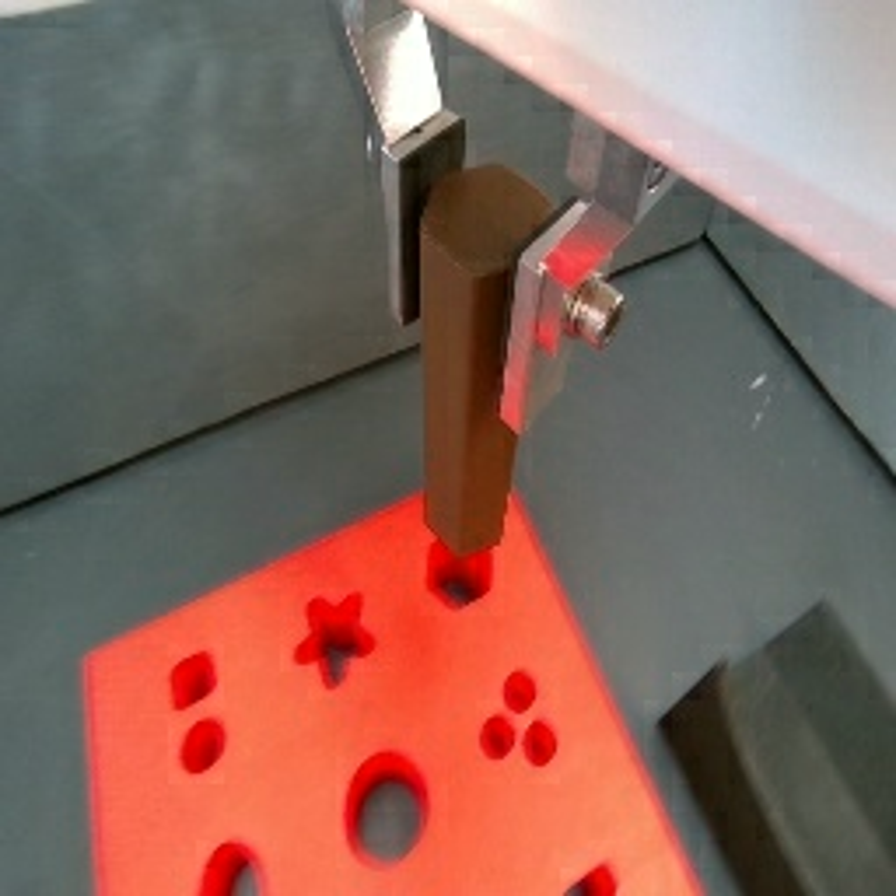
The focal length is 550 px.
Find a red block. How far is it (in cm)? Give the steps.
Position in the image: (222, 736)
Edges: (89, 696), (607, 696)
Apparent size = 607 - 89 = 518 px
Physical size ≈ 24.9 cm
Depth = focal length · physical size / apparent size = 550 · 24.9 / 518 = 26.4 cm
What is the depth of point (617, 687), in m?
0.319
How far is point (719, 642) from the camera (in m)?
0.333
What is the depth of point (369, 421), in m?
0.396
